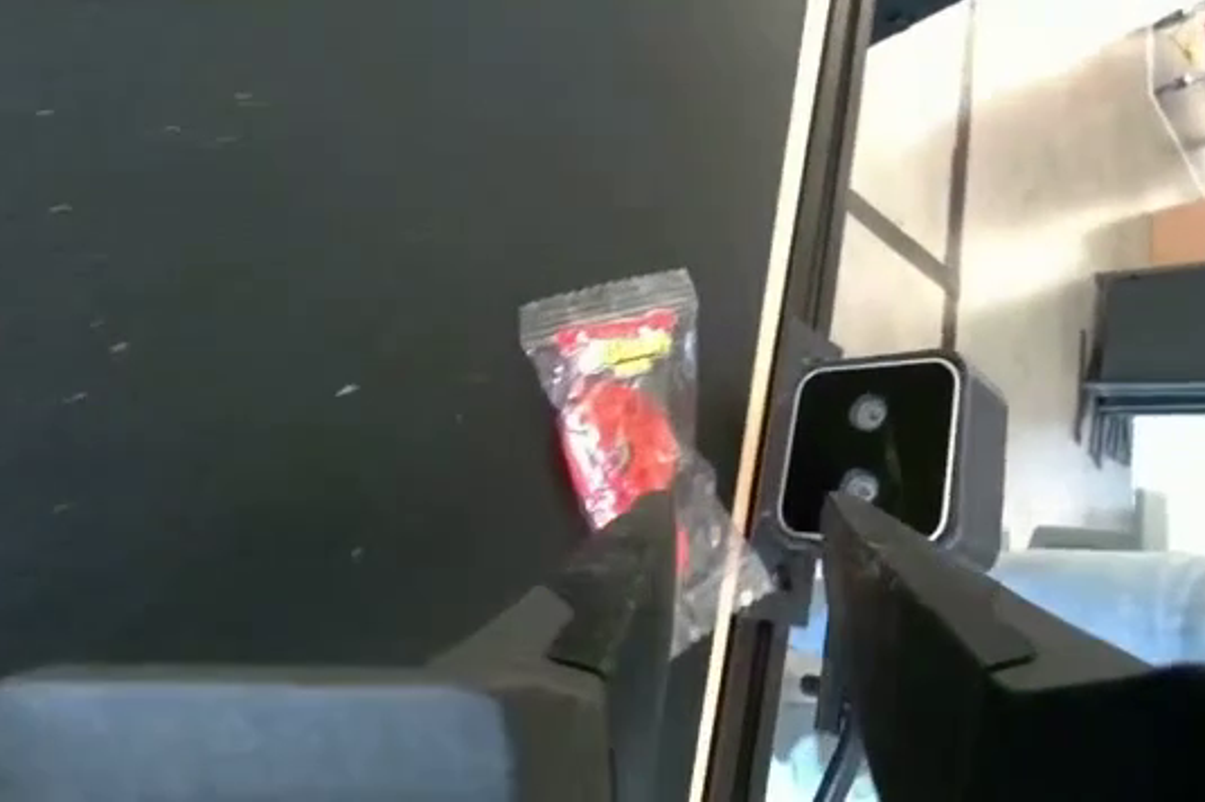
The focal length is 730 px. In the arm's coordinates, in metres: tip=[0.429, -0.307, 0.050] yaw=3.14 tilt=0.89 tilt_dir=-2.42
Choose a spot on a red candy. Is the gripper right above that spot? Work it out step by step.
Red candy: pixel (618, 408)
Where the gripper would land: (563, 534)
Offset right in the picture ≈ 0.006 m
Offset up in the picture ≈ 0.025 m
Picture right, in the arm's axes = (cos(yaw), sin(yaw)) = (cos(3.14), sin(3.14)) = (-1.000, 0.002)
Picture up, in the arm's axes = (-sin(yaw), cos(yaw)) = (-0.002, -1.000)
Move = offset right × picture right + offset up × picture up = 0.006 × (-1.000, 0.002) + 0.025 × (-0.002, -1.000) = (-0.006, -0.025) m
Target = tip + move = (0.429, -0.307) + (-0.006, -0.025) = (0.423, -0.332) m
Length of the move = √((-0.006)² + (-0.025)²) = 0.026 m
Lined up (within 0.02 m)? 0.026 ≥ 0.02, so no
